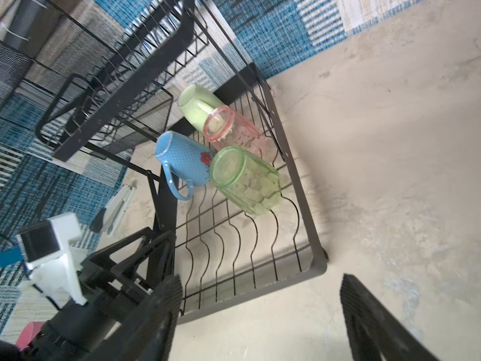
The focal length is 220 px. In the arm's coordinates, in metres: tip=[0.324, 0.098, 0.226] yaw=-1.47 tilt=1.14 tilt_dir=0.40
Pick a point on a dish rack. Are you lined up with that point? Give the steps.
Dish rack: at (236, 256)
Going straight down, the gripper lands at: (363, 311)
Offset right in the picture ≈ -0.176 m
Offset up in the picture ≈ 0.073 m
Picture right, in the arm's axes = (cos(yaw), sin(yaw)) = (cos(-1.47), sin(-1.47)) = (0.101, -0.995)
Picture up, in the arm's axes = (-sin(yaw), cos(yaw)) = (0.995, 0.101)
Move = offset right × picture right + offset up × picture up = -0.176 × (0.101, -0.995) + 0.073 × (0.995, 0.101) = (0.055, 0.182) m
New position = tip + move = (0.324, 0.098) + (0.055, 0.182) = (0.379, 0.280) m
Length of the move = √(0.055² + 0.182²) = 0.190 m
Lined up (within 0.02 m)? 0.190 ≥ 0.02, so no
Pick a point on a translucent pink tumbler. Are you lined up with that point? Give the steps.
Translucent pink tumbler: at (228, 129)
Going straight down, the gripper lands at: (363, 311)
Offset right in the picture ≈ -0.126 m
Offset up in the picture ≈ 0.231 m
Picture right, in the arm's axes = (cos(yaw), sin(yaw)) = (cos(-1.47), sin(-1.47)) = (0.101, -0.995)
Picture up, in the arm's axes = (-sin(yaw), cos(yaw)) = (0.995, 0.101)
Move = offset right × picture right + offset up × picture up = -0.126 × (0.101, -0.995) + 0.231 × (0.995, 0.101) = (0.217, 0.149) m
New position = tip + move = (0.324, 0.098) + (0.217, 0.149) = (0.541, 0.247) m
Length of the move = √(0.217² + 0.149²) = 0.263 m
Lined up (within 0.02 m)? 0.263 ≥ 0.02, so no
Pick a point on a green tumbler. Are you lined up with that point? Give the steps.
Green tumbler: at (243, 176)
Going straight down, the gripper lands at: (363, 311)
Offset right in the picture ≈ -0.096 m
Offset up in the picture ≈ 0.141 m
Picture right, in the arm's axes = (cos(yaw), sin(yaw)) = (cos(-1.47), sin(-1.47)) = (0.101, -0.995)
Picture up, in the arm's axes = (-sin(yaw), cos(yaw)) = (0.995, 0.101)
Move = offset right × picture right + offset up × picture up = -0.096 × (0.101, -0.995) + 0.141 × (0.995, 0.101) = (0.131, 0.110) m
New position = tip + move = (0.324, 0.098) + (0.131, 0.110) = (0.455, 0.208) m
Length of the move = √(0.131² + 0.110²) = 0.171 m
Lined up (within 0.02 m)? 0.171 ≥ 0.02, so no
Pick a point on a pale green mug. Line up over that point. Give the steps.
Pale green mug: at (198, 101)
Going straight down, the gripper lands at: (363, 311)
Offset right in the picture ≈ -0.199 m
Offset up in the picture ≈ 0.324 m
Picture right, in the arm's axes = (cos(yaw), sin(yaw)) = (cos(-1.47), sin(-1.47)) = (0.101, -0.995)
Picture up, in the arm's axes = (-sin(yaw), cos(yaw)) = (0.995, 0.101)
Move = offset right × picture right + offset up × picture up = -0.199 × (0.101, -0.995) + 0.324 × (0.995, 0.101) = (0.302, 0.231) m
New position = tip + move = (0.324, 0.098) + (0.302, 0.231) = (0.626, 0.329) m
Length of the move = √(0.302² + 0.231²) = 0.380 m
Lined up before moving (within 0.02 m)? 0.380 ≥ 0.02, so no
